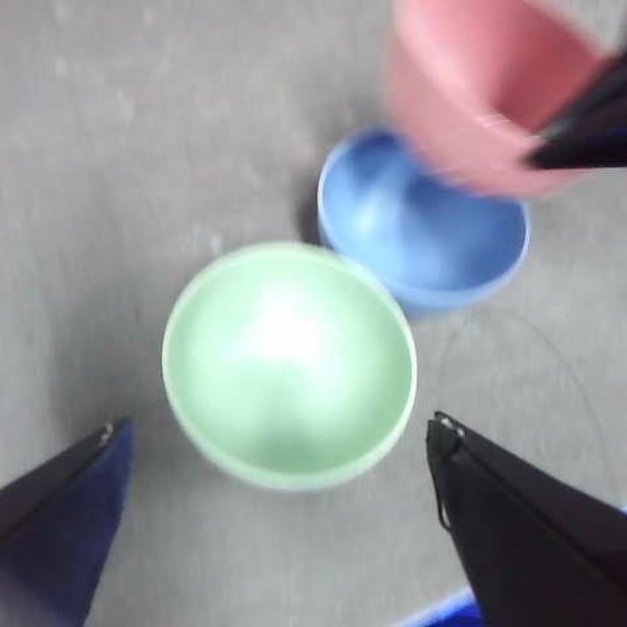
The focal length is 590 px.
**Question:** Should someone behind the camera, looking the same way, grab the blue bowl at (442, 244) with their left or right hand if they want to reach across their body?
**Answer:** left

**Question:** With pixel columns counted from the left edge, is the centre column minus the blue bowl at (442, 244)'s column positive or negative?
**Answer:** negative

